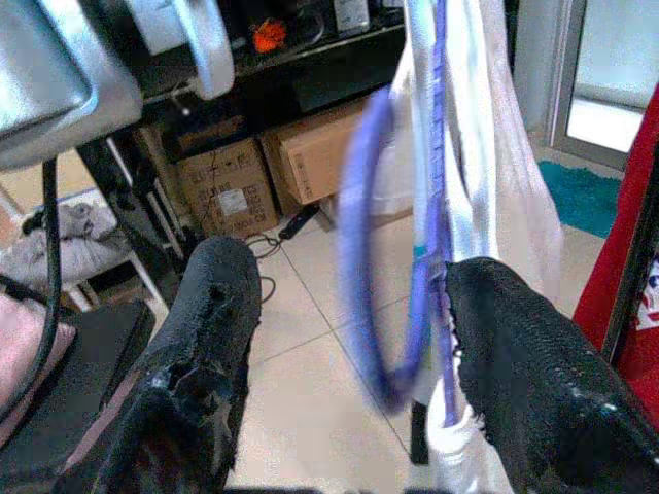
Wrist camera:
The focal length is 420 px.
Q1. How far off is pixel (67, 425) from whoever took this picture? Roughly is fine.
A1. 71 cm

Q2. With pixel (53, 281) as zero, what's the depth of pixel (389, 444)? Roughly is fine.
A2. 67 cm

Q3. i need the depth for pixel (146, 27)
Roughly is fine.
A3. 11 cm

Q4. Give me the depth of pixel (540, 386). Roughly is fine.
A4. 6 cm

Q5. What depth would a depth sensor at the camera report for pixel (196, 258)? Roughly is fine.
A5. 9 cm

